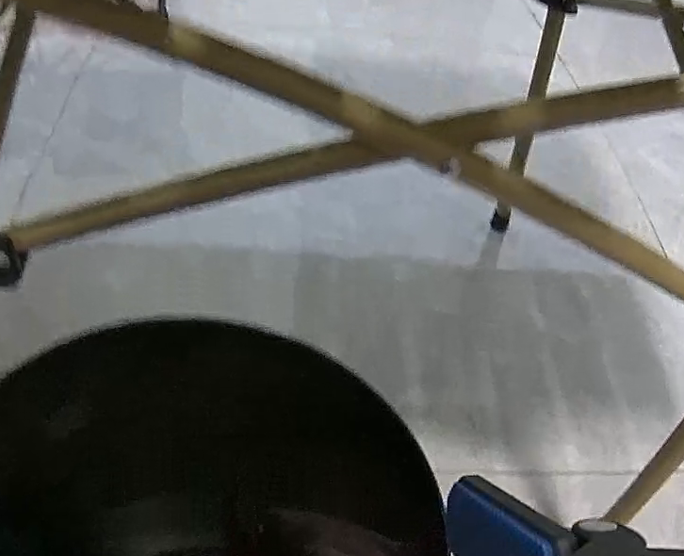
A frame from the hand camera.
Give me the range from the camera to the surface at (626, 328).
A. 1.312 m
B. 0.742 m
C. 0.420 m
B. 0.742 m
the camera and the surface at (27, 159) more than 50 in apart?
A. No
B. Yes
A. No
